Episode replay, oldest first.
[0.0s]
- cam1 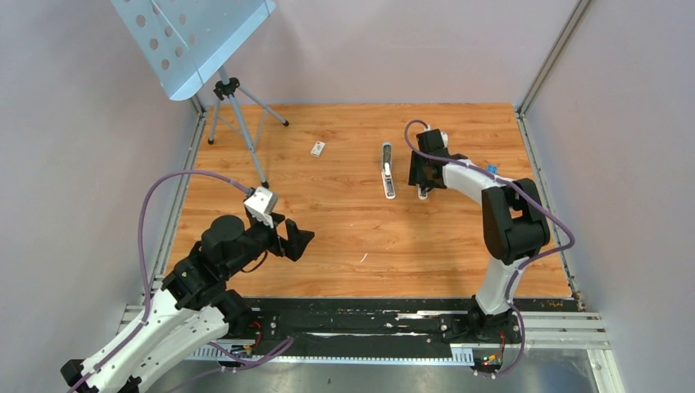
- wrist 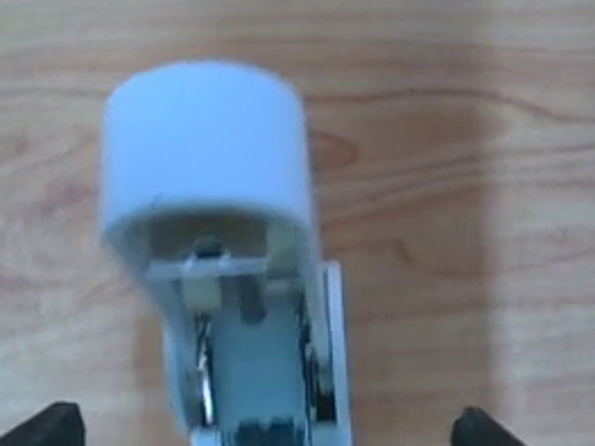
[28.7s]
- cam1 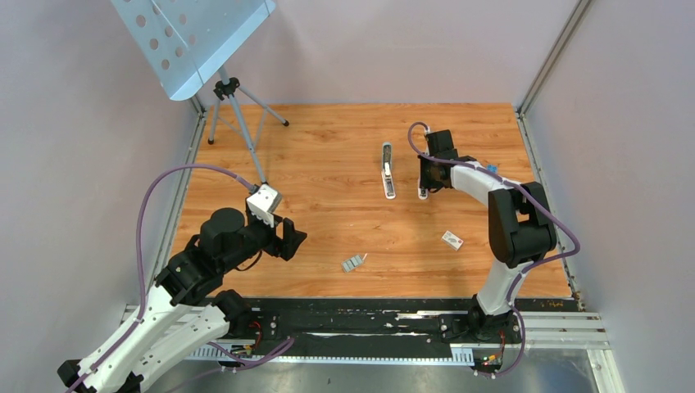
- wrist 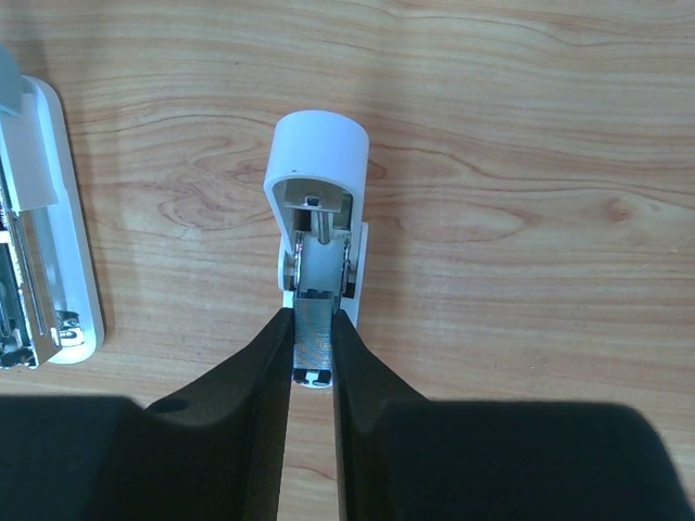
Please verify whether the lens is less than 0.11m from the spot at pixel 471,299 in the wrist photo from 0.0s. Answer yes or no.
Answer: no
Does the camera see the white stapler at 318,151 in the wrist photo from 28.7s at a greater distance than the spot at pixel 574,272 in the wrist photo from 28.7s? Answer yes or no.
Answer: no
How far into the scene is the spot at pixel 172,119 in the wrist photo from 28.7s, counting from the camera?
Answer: 0.161m
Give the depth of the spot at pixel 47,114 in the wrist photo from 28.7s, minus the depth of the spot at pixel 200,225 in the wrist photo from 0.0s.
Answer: 0.054m
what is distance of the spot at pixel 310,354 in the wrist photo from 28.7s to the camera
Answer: 0.155m
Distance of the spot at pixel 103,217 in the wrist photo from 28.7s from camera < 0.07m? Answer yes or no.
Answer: no
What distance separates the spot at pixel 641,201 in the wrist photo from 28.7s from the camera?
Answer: 0.161m
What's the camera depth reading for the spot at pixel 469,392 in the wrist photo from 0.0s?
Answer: 0.169m
